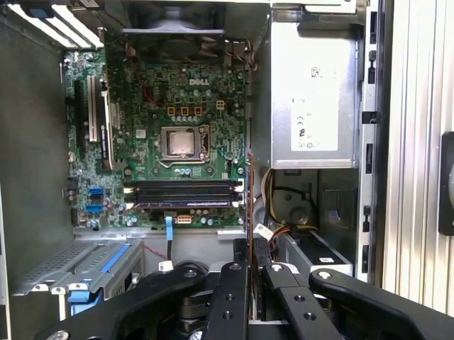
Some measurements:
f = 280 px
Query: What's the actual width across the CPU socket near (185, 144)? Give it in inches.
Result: 1.9
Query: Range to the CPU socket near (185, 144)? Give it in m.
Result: 0.385
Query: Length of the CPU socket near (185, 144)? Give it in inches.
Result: 2.6
